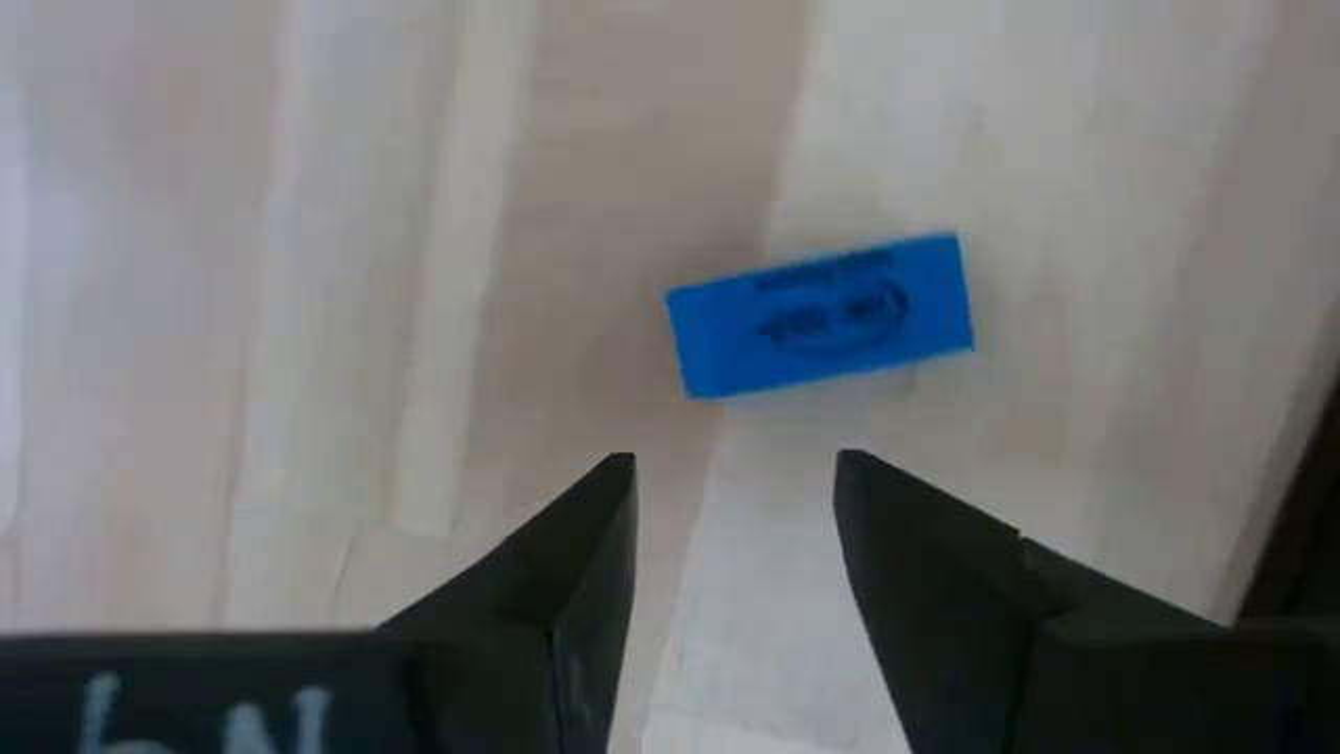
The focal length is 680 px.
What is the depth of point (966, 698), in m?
0.069
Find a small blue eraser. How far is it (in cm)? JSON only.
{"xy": [849, 313], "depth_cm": 11.3}
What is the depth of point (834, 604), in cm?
12.8
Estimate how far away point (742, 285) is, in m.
0.114
